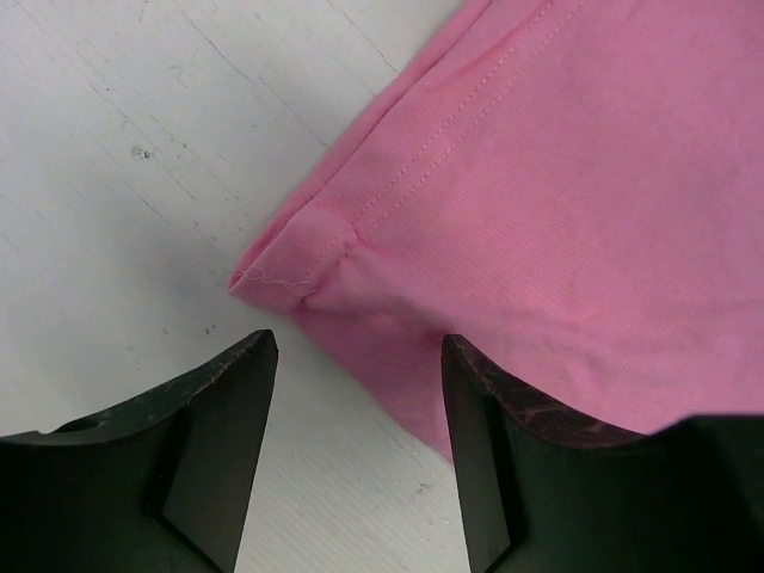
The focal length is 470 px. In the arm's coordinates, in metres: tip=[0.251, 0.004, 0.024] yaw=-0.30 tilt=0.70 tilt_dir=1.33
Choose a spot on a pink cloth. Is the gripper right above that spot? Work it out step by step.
Pink cloth: pixel (544, 197)
Where the gripper would land: (359, 333)
Gap right in the image ≈ 0.058 m
Gap up in the image ≈ 0.045 m
Image right, in the arm's axes = (cos(yaw), sin(yaw)) = (cos(-0.30), sin(-0.30)) = (0.955, -0.296)
Image up, in the arm's axes = (-sin(yaw), cos(yaw)) = (0.296, 0.955)
Move = gap right · image right + gap up · image up = 0.058 · (0.955, -0.296) + 0.045 · (0.296, 0.955) = (0.069, 0.026) m
Target = tip + move = (0.251, 0.004) + (0.069, 0.026) = (0.320, 0.030) m
Distance to move = √(0.069² + 0.026²) = 0.074 m
Lined up (within 0.02 m)? 0.074 ≥ 0.02, so no
